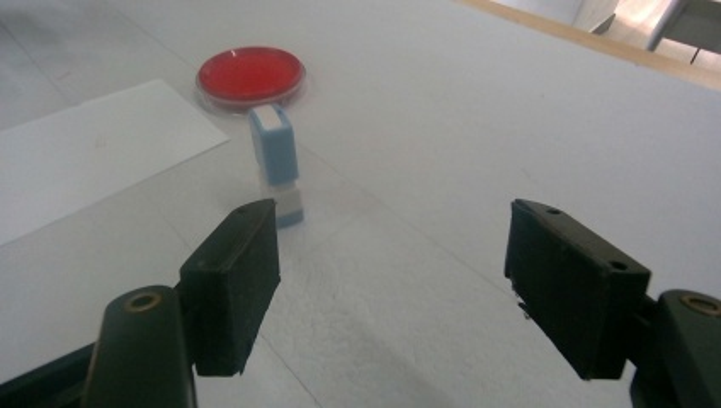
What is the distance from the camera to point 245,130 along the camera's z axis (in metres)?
0.249

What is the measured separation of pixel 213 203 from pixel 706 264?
260mm

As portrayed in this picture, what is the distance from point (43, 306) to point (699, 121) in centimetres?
41.9

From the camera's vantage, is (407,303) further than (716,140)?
No

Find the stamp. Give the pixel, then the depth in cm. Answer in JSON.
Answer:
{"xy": [276, 162], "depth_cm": 16.2}

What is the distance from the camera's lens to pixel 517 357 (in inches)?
6.00

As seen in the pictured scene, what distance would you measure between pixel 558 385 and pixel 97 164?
0.877 feet

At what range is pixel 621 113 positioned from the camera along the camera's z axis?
0.277 m

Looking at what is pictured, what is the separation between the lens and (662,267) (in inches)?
7.29

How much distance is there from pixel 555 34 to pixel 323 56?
0.279 meters

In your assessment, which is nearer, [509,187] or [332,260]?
[332,260]

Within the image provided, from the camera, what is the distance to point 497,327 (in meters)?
0.161

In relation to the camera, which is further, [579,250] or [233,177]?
[233,177]

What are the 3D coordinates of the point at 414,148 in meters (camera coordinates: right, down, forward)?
(0.035, -0.036, 0.242)

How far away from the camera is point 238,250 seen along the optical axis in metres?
0.074

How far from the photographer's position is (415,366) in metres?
0.149

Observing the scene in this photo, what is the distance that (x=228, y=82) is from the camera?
26.7cm

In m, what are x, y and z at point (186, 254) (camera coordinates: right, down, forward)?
(-0.085, 0.025, 0.181)
